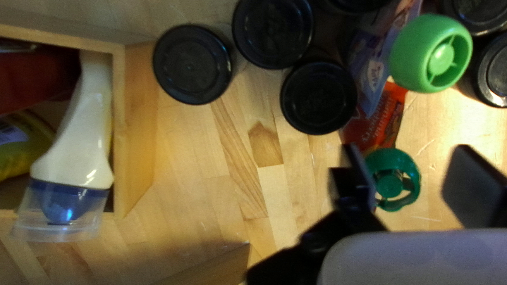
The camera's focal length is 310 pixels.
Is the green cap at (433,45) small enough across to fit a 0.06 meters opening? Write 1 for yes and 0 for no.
1

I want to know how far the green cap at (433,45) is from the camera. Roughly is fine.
Approx. 5 inches.

